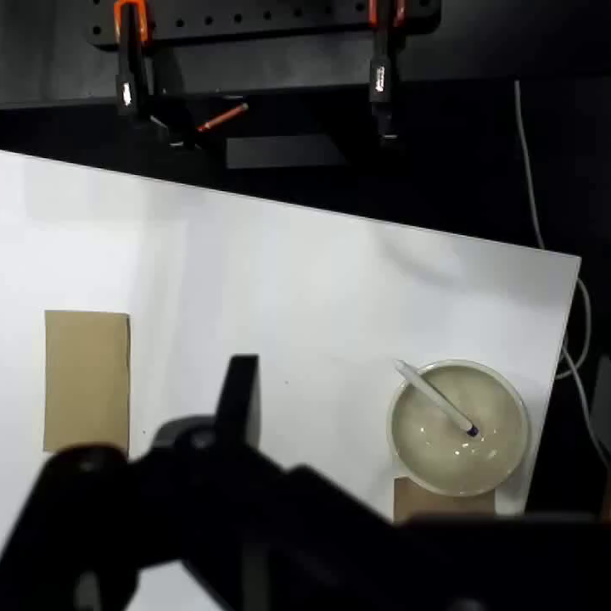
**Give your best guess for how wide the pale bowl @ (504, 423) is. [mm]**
134 mm

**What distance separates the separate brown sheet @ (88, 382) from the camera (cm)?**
70.0 cm

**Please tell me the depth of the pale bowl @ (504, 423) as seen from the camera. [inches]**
24.1 in

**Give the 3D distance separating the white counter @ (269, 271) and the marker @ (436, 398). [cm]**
21.9 cm

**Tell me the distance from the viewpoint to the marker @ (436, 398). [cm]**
62.0 cm

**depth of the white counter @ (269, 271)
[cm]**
66.7 cm

